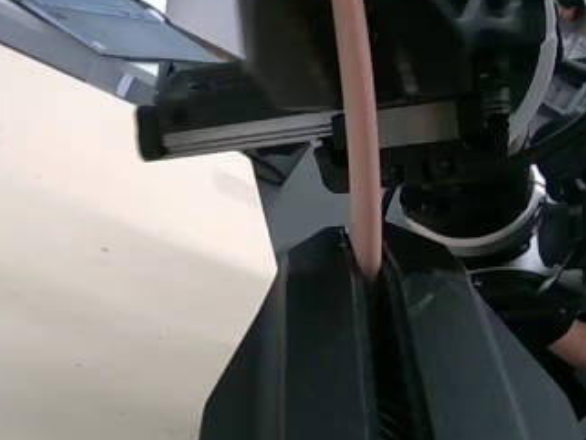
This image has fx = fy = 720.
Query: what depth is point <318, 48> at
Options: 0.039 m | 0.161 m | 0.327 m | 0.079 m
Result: 0.079 m
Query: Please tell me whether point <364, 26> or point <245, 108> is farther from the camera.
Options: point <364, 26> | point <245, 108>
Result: point <245, 108>
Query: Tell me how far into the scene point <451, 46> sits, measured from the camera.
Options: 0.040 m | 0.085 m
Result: 0.085 m
